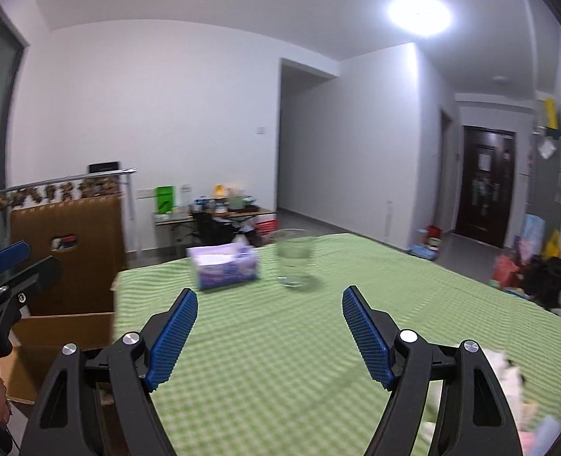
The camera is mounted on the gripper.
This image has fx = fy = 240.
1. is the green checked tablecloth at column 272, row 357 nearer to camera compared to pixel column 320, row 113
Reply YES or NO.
YES.
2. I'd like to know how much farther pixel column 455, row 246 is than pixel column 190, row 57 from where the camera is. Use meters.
1.07 metres.
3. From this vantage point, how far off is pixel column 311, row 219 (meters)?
4.08 metres.
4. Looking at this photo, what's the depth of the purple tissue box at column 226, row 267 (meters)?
0.47 metres.
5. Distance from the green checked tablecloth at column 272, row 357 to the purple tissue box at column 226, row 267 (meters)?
0.23 metres.
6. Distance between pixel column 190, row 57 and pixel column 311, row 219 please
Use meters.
3.12 metres.
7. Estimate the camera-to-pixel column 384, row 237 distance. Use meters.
2.89 metres.
